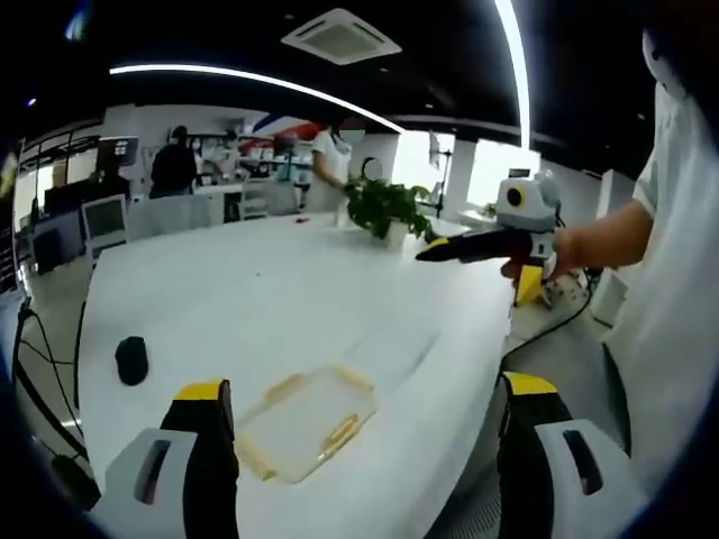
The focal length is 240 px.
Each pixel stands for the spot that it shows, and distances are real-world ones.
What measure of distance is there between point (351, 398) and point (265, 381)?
0.123m

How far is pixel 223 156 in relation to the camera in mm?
3560

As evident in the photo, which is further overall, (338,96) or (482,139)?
(482,139)

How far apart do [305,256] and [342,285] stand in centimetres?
21.8

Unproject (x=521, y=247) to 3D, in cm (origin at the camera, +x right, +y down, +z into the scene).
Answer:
(20.2, -2.9, 26.0)

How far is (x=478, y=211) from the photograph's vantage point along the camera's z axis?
15.169 ft

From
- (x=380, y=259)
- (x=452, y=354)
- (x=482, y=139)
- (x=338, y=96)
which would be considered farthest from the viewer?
(x=482, y=139)

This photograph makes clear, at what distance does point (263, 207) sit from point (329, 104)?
142.47 inches

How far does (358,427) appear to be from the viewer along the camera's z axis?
0.817ft

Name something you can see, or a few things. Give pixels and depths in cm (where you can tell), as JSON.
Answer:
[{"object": "black mouse", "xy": [132, 359]}, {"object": "clear container", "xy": [305, 423]}, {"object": "potted plant", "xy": [388, 208], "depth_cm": 87.6}]

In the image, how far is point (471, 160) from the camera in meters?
4.875

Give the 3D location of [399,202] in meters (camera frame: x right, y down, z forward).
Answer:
(0.131, -0.260, 0.887)

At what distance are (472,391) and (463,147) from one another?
6.003 m

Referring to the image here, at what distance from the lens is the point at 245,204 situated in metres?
2.682

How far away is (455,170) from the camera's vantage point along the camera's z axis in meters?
5.108

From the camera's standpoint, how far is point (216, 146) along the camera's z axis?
3.421m

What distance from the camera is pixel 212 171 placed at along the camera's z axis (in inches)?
136.92

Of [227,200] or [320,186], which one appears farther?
[227,200]
